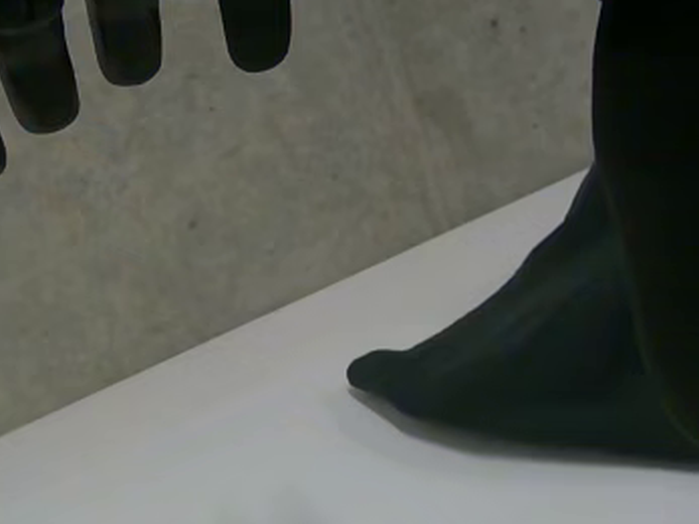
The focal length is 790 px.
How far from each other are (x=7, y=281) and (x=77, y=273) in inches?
2.32

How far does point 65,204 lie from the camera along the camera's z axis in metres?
0.648

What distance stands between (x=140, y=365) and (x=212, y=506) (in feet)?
1.004

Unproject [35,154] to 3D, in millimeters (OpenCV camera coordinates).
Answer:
(-256, -88, 636)

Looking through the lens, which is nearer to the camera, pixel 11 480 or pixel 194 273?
pixel 11 480

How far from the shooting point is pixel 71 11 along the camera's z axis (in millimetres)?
623

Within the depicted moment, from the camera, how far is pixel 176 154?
2.186 feet

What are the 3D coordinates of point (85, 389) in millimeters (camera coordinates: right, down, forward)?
(-234, 113, 677)

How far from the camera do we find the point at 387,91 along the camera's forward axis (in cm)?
70.7

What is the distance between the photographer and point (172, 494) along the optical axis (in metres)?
0.434

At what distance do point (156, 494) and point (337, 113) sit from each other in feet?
1.243

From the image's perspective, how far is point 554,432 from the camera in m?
0.356

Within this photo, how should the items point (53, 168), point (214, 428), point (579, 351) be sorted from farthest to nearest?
point (53, 168), point (214, 428), point (579, 351)

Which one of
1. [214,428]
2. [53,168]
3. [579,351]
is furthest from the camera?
[53,168]

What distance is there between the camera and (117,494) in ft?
1.508

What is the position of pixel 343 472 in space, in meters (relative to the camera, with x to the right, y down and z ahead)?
(-0.003, 0.107, 0.393)

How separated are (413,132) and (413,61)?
0.193 ft

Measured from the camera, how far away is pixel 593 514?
0.300m

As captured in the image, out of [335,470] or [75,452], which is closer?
[335,470]

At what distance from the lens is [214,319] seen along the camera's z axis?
0.698 meters

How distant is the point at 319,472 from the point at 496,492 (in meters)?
0.103

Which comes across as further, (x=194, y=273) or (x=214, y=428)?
(x=194, y=273)

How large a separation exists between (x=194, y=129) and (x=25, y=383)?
26.4 centimetres
